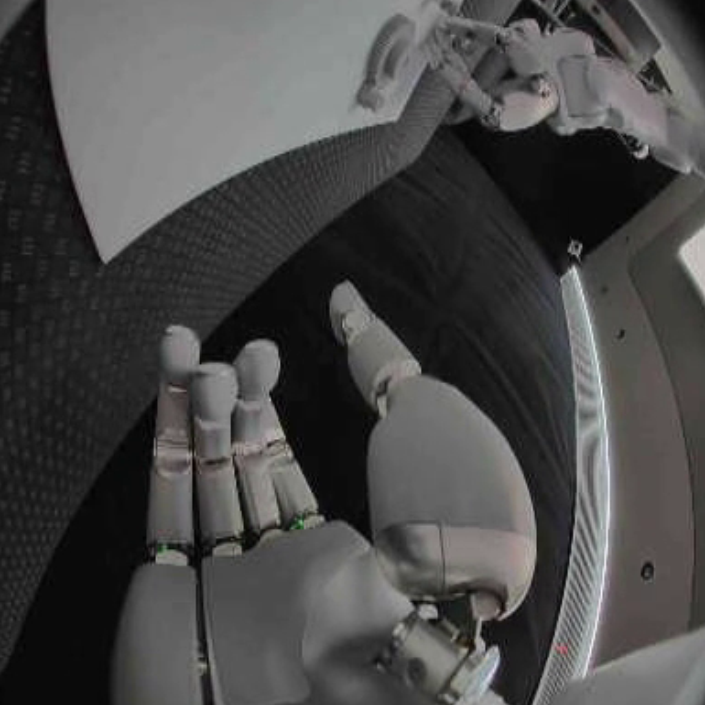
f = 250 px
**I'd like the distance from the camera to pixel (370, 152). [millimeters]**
That's 308 millimeters.

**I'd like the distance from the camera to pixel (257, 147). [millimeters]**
That's 135 millimeters.

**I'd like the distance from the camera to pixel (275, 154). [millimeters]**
That's 156 millimeters.

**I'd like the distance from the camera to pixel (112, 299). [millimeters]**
That's 95 millimeters.

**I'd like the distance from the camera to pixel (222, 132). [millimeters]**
That's 102 millimeters.

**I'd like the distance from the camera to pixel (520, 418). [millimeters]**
That's 938 millimeters.

